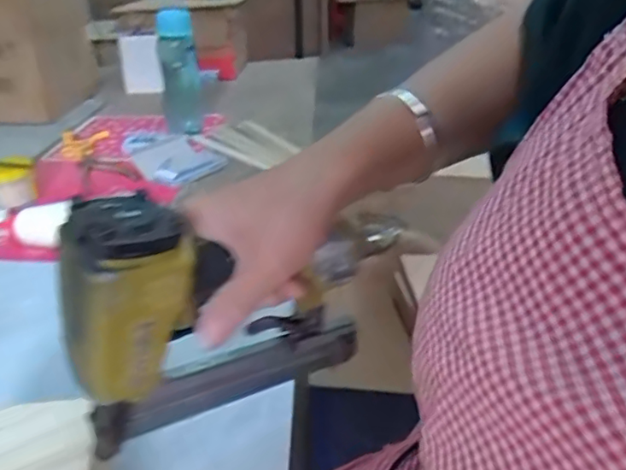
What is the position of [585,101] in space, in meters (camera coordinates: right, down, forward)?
(0.095, -0.048, 0.215)

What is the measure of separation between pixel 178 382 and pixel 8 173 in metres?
0.61

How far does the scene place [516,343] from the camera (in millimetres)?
189

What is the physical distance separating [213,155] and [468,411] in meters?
0.82

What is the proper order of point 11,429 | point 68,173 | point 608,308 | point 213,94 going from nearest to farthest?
point 608,308 < point 11,429 < point 68,173 < point 213,94

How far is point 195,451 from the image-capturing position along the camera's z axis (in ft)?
1.35

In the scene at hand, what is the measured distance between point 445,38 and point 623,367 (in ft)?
8.87

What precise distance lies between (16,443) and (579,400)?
12.69 inches

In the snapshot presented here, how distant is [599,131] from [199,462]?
0.34m

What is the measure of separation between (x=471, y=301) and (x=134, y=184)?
76.3cm

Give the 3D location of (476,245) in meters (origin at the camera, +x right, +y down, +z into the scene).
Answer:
(0.059, 0.004, 0.218)

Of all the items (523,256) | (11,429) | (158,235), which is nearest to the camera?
(523,256)

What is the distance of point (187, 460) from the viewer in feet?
1.32

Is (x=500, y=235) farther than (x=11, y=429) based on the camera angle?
No

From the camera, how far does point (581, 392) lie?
16.5 cm

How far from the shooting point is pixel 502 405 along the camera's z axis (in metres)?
0.18

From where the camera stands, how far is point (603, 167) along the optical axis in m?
0.17

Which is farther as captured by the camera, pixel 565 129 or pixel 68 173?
pixel 68 173

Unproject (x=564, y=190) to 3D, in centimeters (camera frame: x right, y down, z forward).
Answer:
(7.5, -1.4, 18.4)

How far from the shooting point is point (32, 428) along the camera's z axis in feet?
1.14

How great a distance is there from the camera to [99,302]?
0.827 feet

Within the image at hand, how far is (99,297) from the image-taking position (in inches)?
9.88
